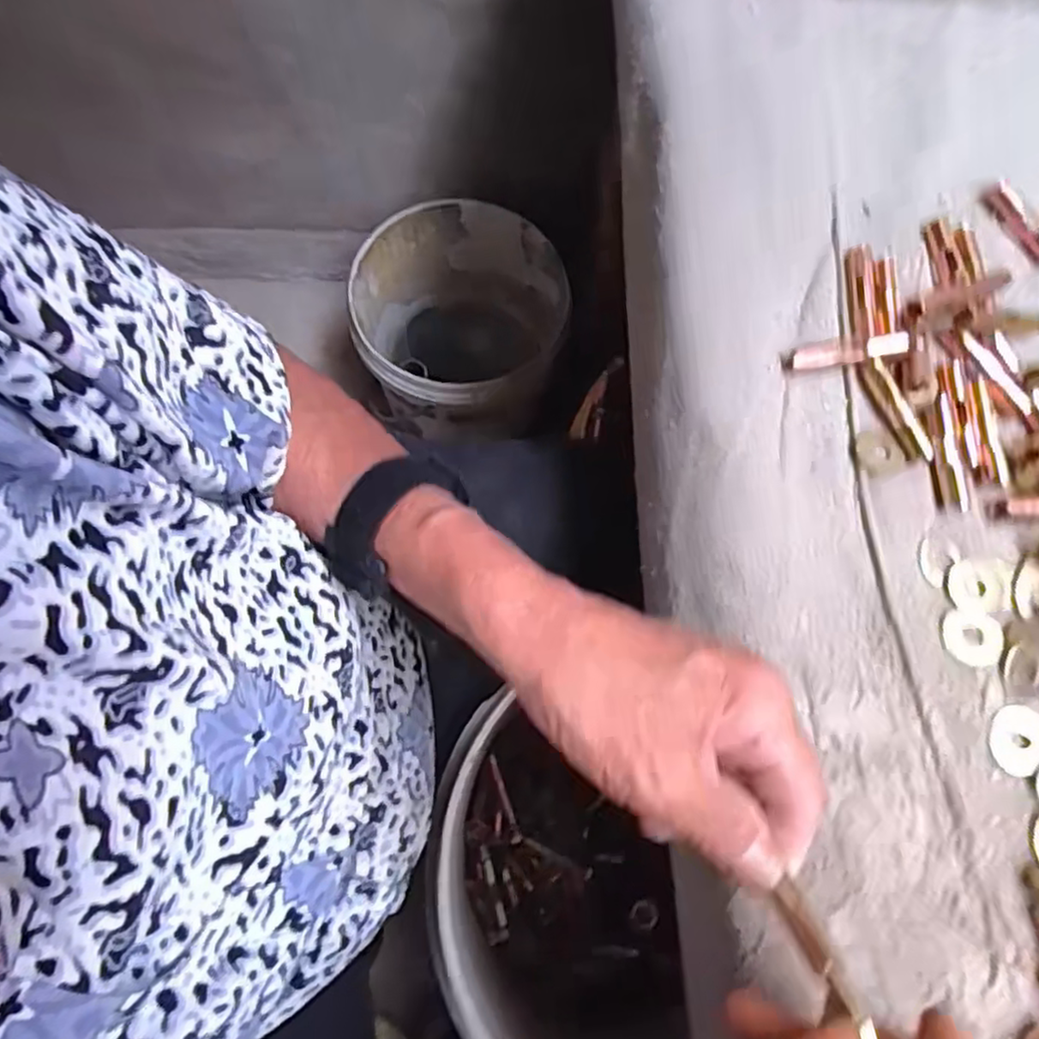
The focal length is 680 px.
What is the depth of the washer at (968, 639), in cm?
26.4
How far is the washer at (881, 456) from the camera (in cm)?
28.9
